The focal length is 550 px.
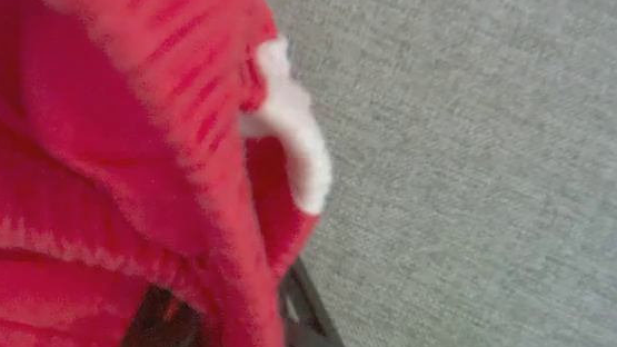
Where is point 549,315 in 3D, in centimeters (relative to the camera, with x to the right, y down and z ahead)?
(4.9, 3.0, 12.2)

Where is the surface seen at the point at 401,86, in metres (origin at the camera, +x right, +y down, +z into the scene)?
(0.019, -0.018, 0.118)

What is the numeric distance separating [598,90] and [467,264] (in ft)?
0.14

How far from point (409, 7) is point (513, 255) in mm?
55

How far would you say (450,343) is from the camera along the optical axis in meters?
0.12

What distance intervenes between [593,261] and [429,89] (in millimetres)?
48

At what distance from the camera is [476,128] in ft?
0.39

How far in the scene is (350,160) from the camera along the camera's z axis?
11.9 cm

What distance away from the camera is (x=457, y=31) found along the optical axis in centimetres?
11.8

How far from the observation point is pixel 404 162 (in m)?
0.12

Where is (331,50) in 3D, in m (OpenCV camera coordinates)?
(0.005, -0.025, 0.117)

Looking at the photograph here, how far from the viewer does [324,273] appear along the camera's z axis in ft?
0.40

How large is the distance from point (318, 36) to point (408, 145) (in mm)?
29

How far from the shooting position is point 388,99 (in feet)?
0.39

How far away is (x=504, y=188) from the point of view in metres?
0.12

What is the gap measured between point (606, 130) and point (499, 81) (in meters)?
0.02

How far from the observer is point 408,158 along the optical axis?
119 millimetres
